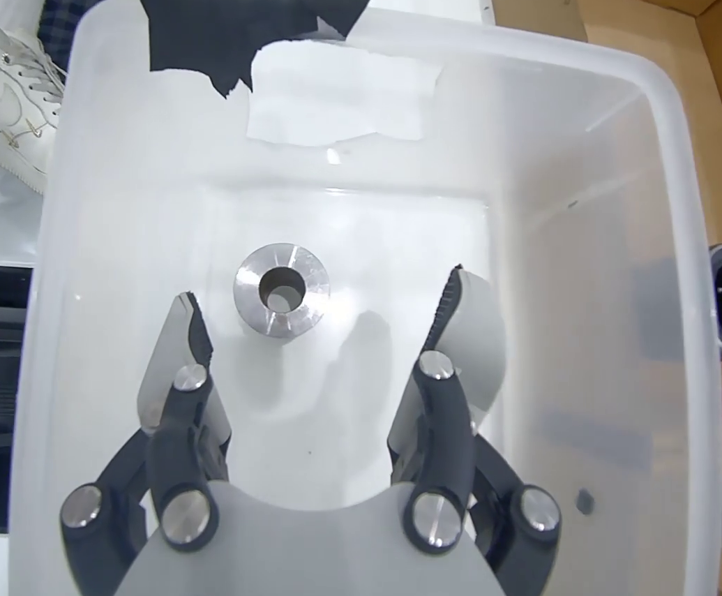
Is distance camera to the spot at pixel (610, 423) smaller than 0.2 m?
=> Yes
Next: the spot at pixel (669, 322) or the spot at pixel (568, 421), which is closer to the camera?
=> The spot at pixel (669, 322)
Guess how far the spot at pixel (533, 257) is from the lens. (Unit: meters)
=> About 0.178 m
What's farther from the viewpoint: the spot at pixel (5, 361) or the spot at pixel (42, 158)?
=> The spot at pixel (5, 361)
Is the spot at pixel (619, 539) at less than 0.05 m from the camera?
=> No
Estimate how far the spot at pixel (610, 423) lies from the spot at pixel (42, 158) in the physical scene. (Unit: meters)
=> About 0.436 m
